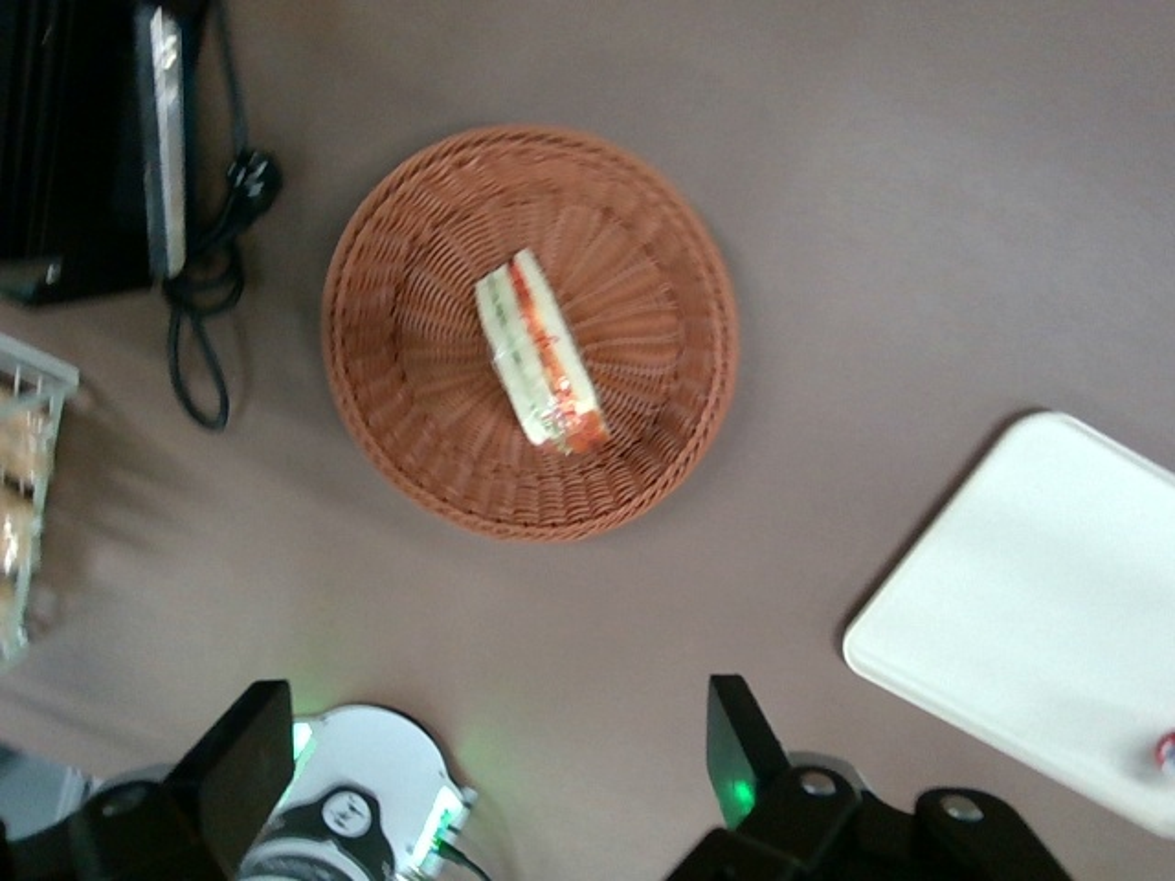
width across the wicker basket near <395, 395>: 29.0 cm.
